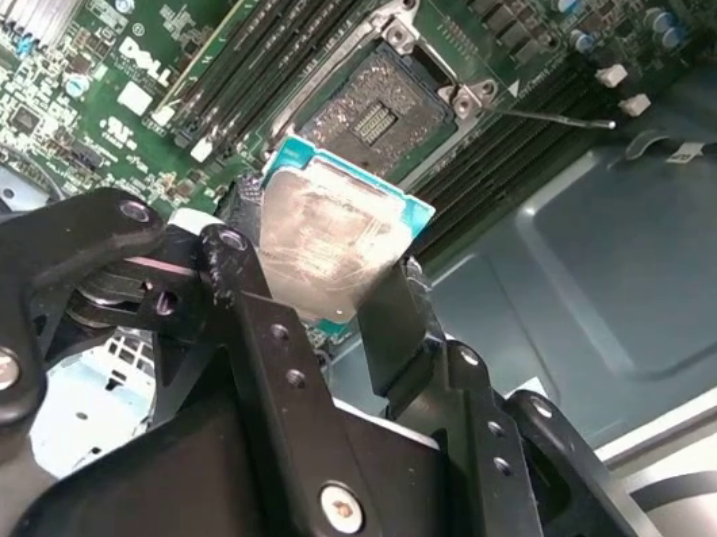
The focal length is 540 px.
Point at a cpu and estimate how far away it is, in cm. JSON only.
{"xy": [329, 234], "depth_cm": 14.2}
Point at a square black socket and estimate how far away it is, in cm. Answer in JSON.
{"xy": [376, 99], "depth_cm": 25.3}
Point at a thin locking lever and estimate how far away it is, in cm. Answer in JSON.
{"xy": [559, 118], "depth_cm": 25.5}
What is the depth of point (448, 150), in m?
0.270
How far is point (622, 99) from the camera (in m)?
0.241
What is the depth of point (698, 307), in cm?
18.8
